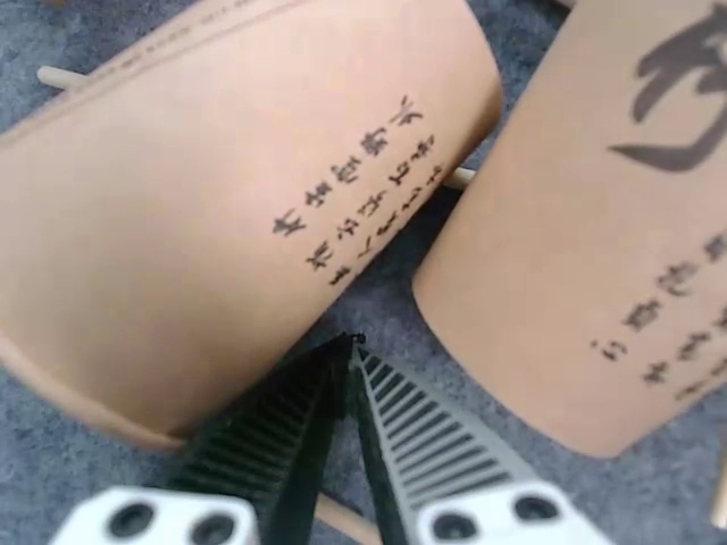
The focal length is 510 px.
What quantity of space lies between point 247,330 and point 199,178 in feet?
0.088

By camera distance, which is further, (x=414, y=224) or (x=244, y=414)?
(x=414, y=224)

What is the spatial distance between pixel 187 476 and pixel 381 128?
0.209 ft

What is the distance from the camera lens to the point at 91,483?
0.143 m

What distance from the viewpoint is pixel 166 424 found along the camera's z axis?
87 millimetres

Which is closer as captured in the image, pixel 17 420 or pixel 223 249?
pixel 223 249

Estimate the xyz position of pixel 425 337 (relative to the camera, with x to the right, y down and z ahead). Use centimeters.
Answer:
(1.6, 1.7, 13.4)

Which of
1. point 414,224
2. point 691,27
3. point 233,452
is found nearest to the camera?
point 691,27

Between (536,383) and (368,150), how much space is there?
0.048 meters

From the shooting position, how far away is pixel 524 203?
8.1 cm

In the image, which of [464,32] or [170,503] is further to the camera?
[464,32]

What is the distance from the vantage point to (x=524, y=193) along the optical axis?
0.265 ft

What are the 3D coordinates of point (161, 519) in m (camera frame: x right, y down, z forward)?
(-0.025, 0.031, 0.065)

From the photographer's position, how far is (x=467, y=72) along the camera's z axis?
0.307 feet

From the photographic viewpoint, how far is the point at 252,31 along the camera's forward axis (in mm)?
80

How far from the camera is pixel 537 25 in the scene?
13.7 cm

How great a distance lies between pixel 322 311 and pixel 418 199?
0.097 ft

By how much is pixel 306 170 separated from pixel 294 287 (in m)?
0.021

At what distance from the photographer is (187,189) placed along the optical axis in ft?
0.254

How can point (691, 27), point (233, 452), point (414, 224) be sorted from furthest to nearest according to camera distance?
point (414, 224)
point (233, 452)
point (691, 27)

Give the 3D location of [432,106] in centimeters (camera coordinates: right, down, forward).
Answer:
(1.2, -3.0, 9.2)

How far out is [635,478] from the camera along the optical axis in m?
0.123

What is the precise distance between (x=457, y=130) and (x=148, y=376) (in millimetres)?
70
